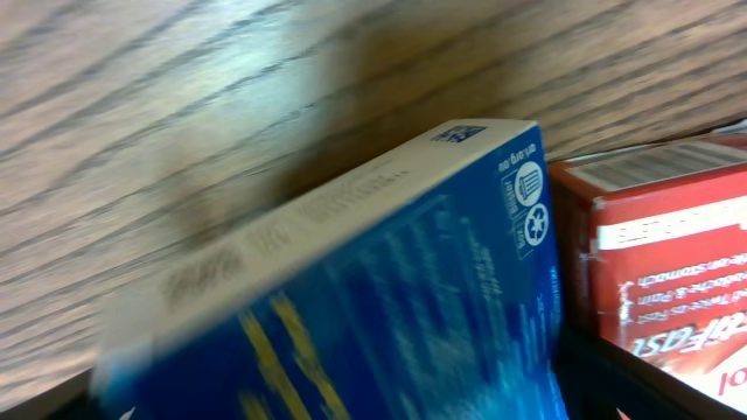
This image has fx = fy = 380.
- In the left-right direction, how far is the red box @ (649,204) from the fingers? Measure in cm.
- 5.5 centimetres right
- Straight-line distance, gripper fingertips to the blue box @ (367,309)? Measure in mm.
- 39 millimetres
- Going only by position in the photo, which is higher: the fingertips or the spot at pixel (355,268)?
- the spot at pixel (355,268)
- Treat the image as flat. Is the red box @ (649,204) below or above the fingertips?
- above
